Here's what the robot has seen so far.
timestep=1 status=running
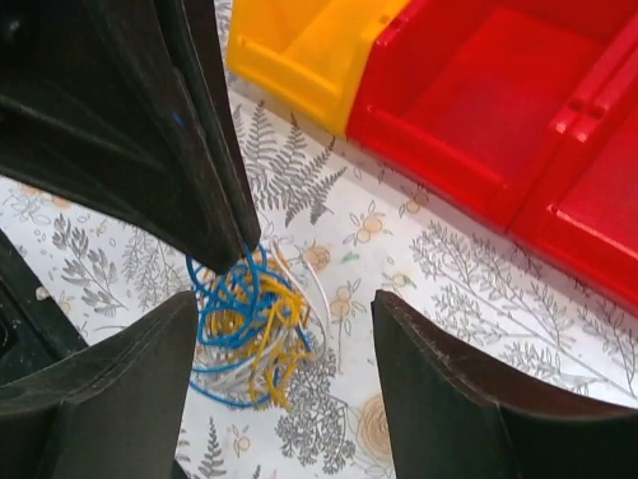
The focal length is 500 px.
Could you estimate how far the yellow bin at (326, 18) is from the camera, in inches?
Around 16.3 in
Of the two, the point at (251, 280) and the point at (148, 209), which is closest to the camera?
The point at (148, 209)
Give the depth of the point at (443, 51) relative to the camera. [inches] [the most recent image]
Around 13.9 in
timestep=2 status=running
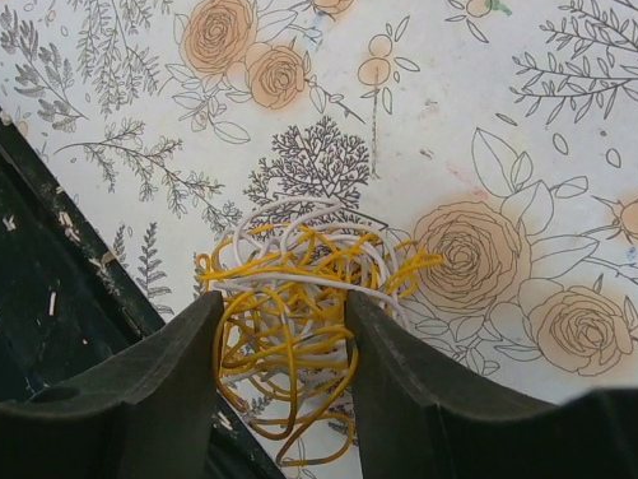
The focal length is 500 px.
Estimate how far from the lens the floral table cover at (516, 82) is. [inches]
Around 6.7 in
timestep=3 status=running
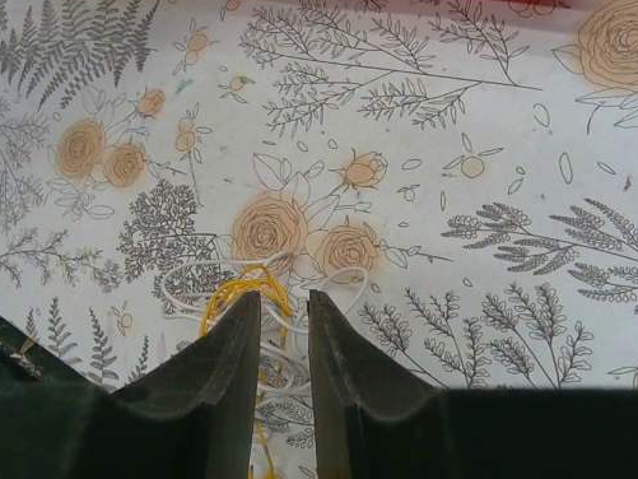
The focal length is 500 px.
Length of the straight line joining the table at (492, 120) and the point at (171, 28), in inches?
Around 7.7 in
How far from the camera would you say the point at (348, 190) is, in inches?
Around 9.1 in
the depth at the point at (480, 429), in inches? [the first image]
Around 2.7 in
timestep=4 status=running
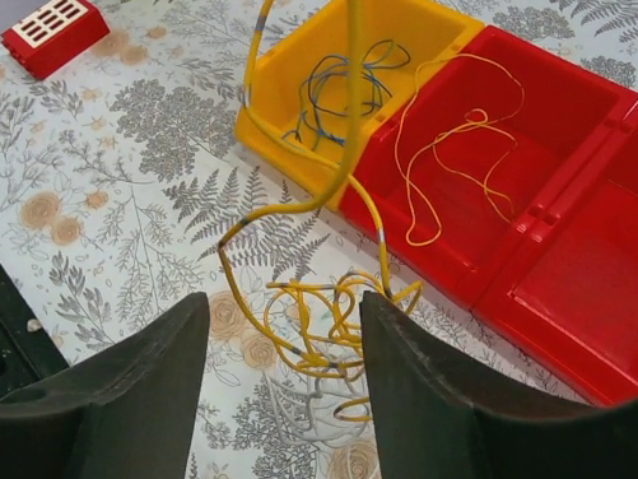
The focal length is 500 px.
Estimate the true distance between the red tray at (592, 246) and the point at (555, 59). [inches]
Around 5.5 in
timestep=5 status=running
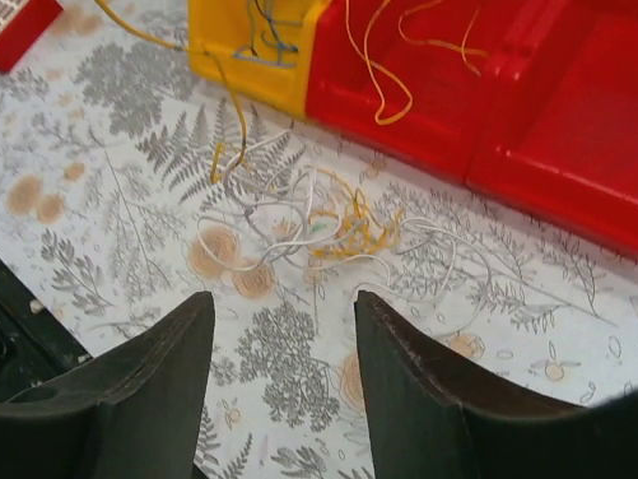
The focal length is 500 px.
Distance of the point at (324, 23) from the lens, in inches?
Around 12.4 in
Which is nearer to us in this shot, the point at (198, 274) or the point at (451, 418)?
The point at (451, 418)
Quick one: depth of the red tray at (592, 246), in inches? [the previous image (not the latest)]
Around 15.0 in
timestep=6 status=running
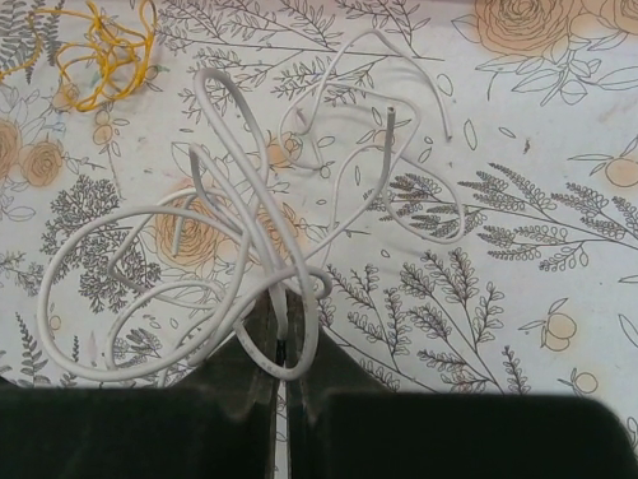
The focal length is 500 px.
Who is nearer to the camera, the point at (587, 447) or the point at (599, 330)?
The point at (587, 447)
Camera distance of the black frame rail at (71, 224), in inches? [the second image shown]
Around 10.5 in
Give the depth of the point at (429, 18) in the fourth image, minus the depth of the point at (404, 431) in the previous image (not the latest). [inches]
12.8 in
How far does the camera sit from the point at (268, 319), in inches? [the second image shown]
Around 6.4 in
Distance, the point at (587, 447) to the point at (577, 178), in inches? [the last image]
Around 7.1 in
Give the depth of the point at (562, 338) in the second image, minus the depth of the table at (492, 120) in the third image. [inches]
-2.2 in
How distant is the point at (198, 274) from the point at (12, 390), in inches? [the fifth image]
Around 6.9 in
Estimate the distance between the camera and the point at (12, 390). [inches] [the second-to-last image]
Around 14.6 in
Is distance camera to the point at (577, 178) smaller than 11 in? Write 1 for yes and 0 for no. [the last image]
1
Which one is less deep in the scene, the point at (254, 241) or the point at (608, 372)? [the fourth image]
The point at (608, 372)
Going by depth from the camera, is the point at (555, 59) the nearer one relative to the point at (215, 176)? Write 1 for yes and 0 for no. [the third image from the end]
1
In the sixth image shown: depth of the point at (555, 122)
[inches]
Around 7.7 in
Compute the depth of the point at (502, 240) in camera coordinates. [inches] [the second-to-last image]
Around 12.3 in
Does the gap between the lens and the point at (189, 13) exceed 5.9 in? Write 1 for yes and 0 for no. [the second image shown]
1
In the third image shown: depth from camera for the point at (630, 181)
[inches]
Around 7.6 in
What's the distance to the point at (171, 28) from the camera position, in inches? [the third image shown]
Around 11.6 in
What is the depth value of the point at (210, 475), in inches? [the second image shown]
Around 8.3 in
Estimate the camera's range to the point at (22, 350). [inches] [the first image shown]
Around 14.3 in
